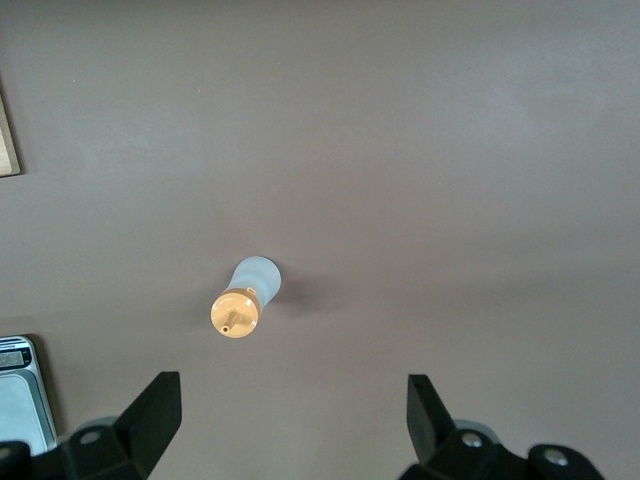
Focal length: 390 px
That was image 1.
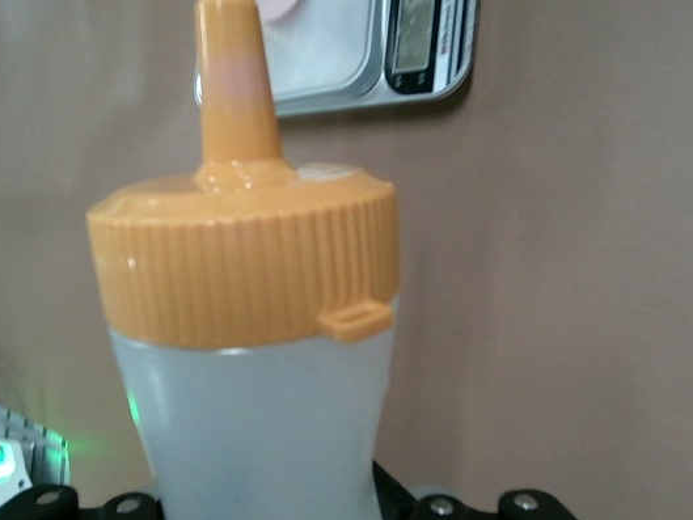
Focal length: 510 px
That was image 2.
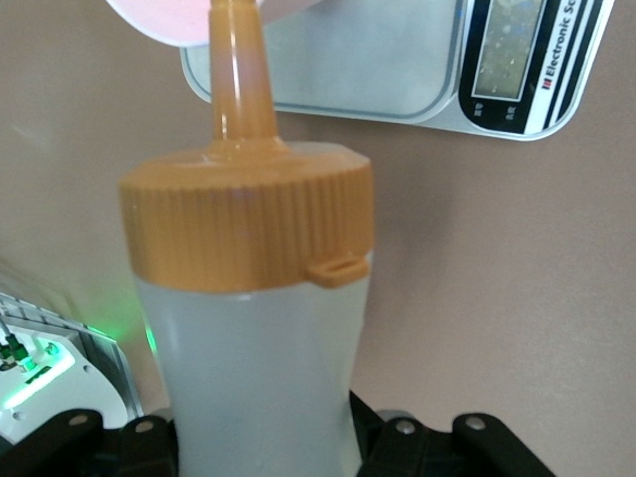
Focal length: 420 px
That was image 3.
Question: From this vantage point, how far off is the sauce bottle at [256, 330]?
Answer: 9.6 cm.

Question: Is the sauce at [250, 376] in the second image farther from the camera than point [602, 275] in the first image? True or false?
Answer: False.

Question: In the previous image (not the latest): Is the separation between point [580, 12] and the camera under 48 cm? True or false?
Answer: True.

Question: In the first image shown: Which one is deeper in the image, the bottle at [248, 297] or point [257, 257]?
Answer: Point [257, 257].

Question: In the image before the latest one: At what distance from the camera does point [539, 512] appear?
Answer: 10.1 cm.

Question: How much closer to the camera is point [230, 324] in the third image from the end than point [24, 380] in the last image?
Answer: 6.7 cm.

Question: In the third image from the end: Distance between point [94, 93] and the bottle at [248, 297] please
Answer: 37.6 cm.

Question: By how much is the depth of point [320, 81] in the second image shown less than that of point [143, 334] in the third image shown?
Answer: 14.8 cm.

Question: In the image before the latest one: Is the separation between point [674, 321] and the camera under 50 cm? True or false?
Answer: True.

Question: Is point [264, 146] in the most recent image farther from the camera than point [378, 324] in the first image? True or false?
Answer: False.

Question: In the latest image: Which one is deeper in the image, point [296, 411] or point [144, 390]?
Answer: Point [144, 390].

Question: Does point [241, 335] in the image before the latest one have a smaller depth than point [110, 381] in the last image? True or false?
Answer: True.

